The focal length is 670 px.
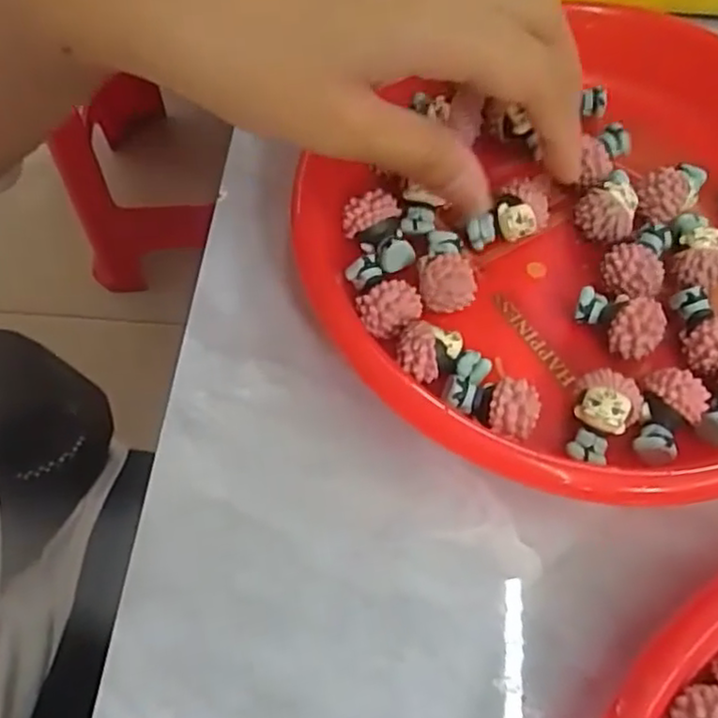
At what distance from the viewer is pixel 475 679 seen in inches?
7.07

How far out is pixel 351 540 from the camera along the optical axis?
0.20 meters

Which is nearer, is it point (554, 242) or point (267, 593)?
point (267, 593)

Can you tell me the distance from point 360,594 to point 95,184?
1057mm

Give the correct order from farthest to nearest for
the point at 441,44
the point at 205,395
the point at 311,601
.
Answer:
1. the point at 205,395
2. the point at 311,601
3. the point at 441,44

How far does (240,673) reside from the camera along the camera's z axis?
0.18 metres

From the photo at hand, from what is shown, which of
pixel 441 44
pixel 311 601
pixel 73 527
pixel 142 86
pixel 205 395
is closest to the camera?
pixel 441 44

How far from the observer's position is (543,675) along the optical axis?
0.18m

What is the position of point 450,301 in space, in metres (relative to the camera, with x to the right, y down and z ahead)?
(0.030, -0.019, 0.218)

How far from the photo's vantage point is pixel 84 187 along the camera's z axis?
110.7 cm

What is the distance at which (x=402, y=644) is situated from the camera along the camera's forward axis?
18.7 centimetres

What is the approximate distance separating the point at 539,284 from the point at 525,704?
0.439 feet

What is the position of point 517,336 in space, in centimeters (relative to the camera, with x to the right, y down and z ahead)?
(5.4, -0.8, 22.4)

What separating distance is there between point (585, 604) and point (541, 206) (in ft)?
0.43

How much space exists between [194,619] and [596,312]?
0.15 m

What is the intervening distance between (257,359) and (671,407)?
133mm

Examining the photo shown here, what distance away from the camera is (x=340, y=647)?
0.19 meters

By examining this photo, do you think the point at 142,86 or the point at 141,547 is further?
the point at 142,86

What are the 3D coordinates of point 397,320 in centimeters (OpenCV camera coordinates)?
(1.3, -1.2, 21.4)

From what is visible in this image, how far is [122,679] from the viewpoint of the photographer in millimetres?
185

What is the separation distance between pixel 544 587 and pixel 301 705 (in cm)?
7.5

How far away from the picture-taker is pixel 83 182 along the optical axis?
3.615ft

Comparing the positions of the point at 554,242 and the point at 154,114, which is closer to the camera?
the point at 554,242
